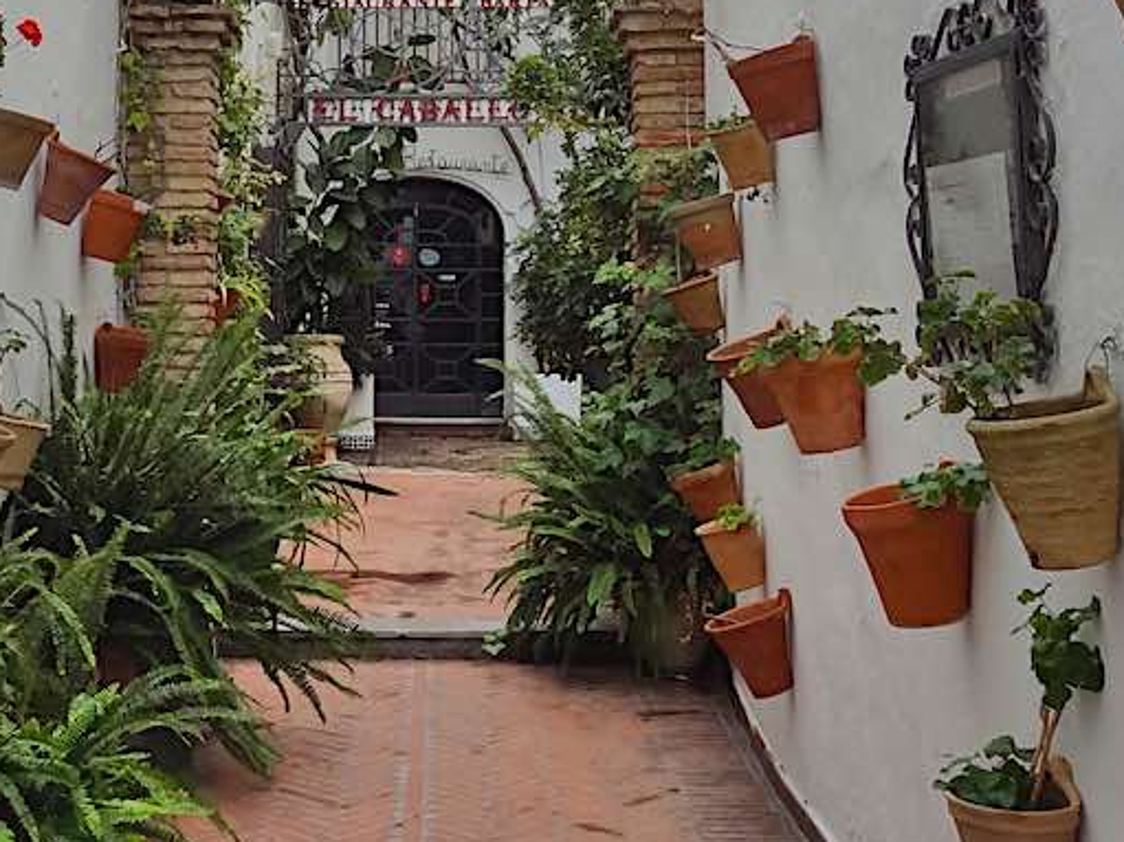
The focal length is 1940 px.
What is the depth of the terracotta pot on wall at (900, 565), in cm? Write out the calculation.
Edge pixels: (903, 486), (903, 630)
Physical size ≈ 26.1 cm
Size in pixels = 630 - 486 = 144 px
Distance from the camera = focal length * physical size / size in pixels = 1940 * 26.1 / 144 = 351.6 cm
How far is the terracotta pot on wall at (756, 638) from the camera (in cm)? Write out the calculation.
Edge pixels: (763, 595), (762, 701)
Physical size ≈ 31.1 cm
Size in pixels = sqrt((763 - 762)^2 + (701 - 595)^2) = 106 px
Distance from the camera = focal length * physical size / size in pixels = 1940 * 31.1 / 106 = 569.2 cm
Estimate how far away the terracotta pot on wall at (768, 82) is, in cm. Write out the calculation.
Edge pixels: (767, 46), (798, 138)
Physical size ≈ 26.3 cm
Size in pixels = sqrt((798 - 767)^2 + (138 - 46)^2) = 97 px
Distance from the camera = focal length * physical size / size in pixels = 1940 * 26.3 / 97 = 526.0 cm
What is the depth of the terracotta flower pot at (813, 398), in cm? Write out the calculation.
Edge pixels: (822, 353), (822, 455)
Physical size ≈ 24.0 cm
Size in pixels = 455 - 353 = 102 px
Distance from the camera = focal length * physical size / size in pixels = 1940 * 24.0 / 102 = 456.5 cm
